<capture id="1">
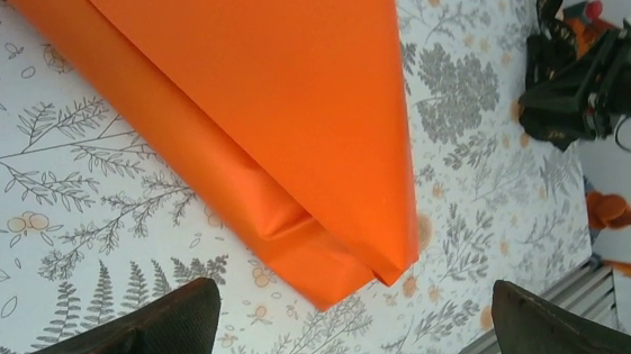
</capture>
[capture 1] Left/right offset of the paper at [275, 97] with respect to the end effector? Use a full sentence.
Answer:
Seen from the wrist camera, the paper at [275, 97] is offset from the fingertips by 5.1 centimetres left.
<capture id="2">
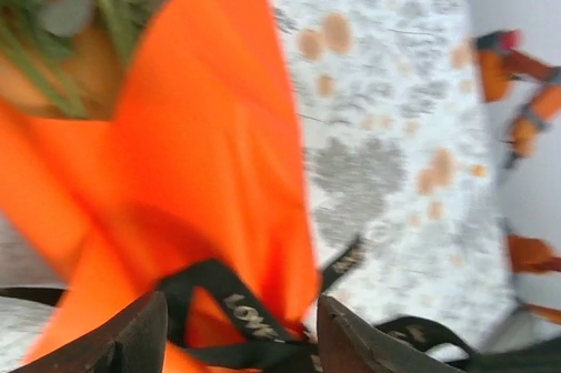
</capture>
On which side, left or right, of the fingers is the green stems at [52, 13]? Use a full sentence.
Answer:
Measured against the claw, the green stems at [52, 13] lie left.
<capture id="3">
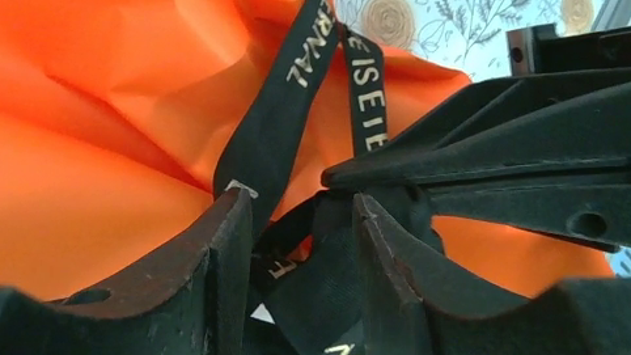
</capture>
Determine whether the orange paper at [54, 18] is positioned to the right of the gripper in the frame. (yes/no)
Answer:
no
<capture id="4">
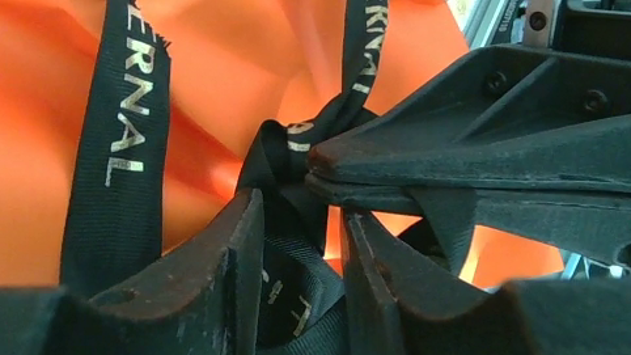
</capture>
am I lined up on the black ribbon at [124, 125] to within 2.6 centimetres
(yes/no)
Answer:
no
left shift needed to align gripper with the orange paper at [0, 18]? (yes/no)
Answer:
yes
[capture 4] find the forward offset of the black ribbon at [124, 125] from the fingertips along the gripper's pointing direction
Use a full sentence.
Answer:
The approach depth from the fingertips to the black ribbon at [124, 125] is about 0.5 centimetres.
